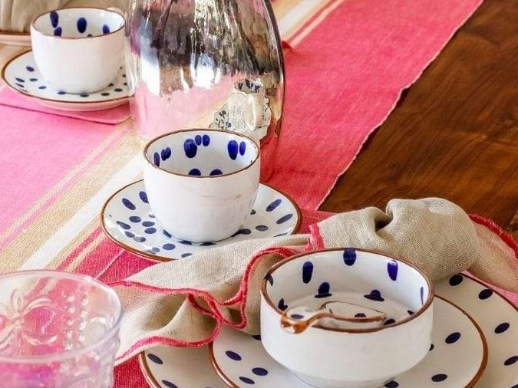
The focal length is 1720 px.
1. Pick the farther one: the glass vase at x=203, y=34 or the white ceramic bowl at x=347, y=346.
The glass vase
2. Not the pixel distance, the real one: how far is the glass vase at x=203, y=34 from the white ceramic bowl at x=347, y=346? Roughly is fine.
~39 centimeters
